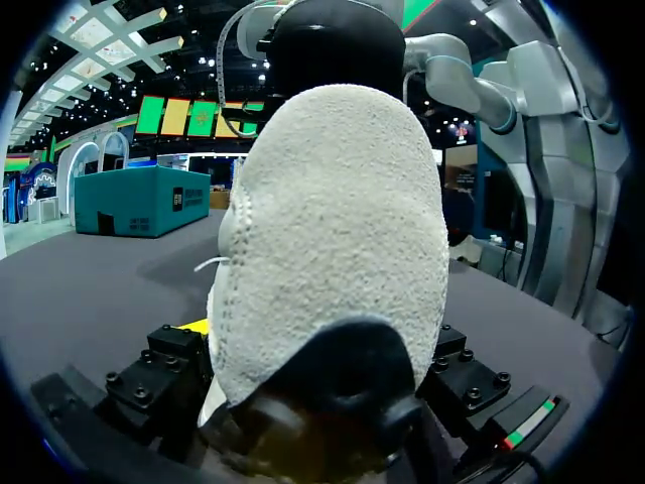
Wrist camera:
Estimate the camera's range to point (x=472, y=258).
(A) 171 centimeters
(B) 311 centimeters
(A) 171 centimeters
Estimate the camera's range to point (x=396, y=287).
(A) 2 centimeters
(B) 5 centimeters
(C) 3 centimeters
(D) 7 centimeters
(B) 5 centimeters
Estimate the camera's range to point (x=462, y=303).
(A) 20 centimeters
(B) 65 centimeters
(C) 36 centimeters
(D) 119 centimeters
(A) 20 centimeters
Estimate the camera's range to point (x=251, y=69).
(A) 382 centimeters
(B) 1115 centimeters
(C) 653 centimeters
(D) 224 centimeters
(A) 382 centimeters
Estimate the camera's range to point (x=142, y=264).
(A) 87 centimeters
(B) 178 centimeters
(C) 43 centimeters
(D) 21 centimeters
(D) 21 centimeters
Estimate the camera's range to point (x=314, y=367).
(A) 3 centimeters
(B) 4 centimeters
(B) 4 centimeters
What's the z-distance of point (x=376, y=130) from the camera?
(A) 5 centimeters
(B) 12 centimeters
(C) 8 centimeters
(A) 5 centimeters
